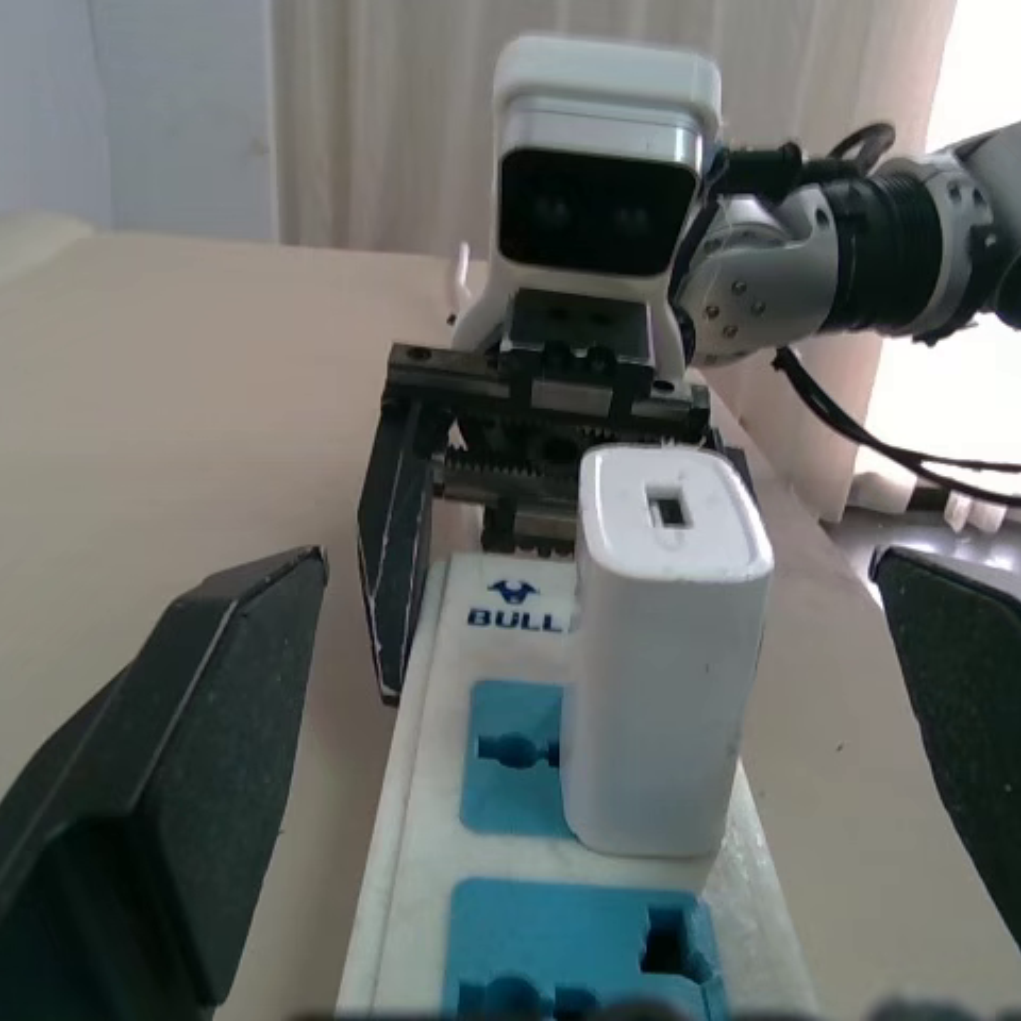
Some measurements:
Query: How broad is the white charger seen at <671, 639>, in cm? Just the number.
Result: 2.4
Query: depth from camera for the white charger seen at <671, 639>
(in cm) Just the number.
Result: 10.7
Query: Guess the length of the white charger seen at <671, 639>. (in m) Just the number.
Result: 0.061
